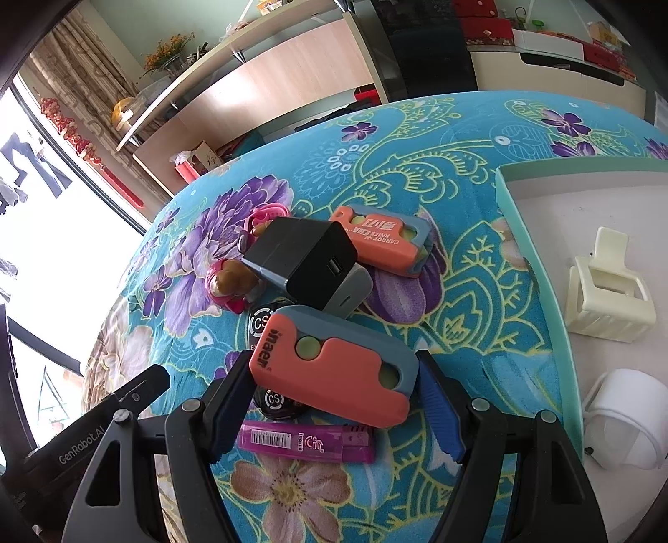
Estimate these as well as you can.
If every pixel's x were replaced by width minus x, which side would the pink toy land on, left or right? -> right
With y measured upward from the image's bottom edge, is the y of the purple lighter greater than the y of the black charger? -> no
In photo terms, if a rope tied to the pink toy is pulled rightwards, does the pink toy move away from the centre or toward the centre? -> toward the centre
